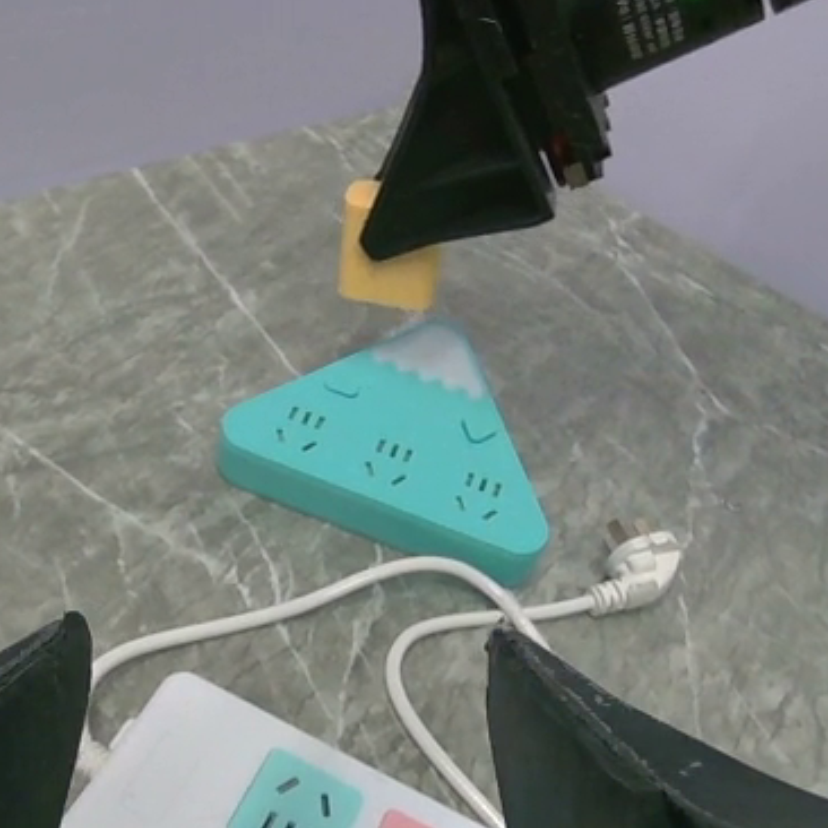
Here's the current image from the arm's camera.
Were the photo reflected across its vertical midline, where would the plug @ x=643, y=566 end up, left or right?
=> left
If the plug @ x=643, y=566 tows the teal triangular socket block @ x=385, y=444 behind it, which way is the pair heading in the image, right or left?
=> right
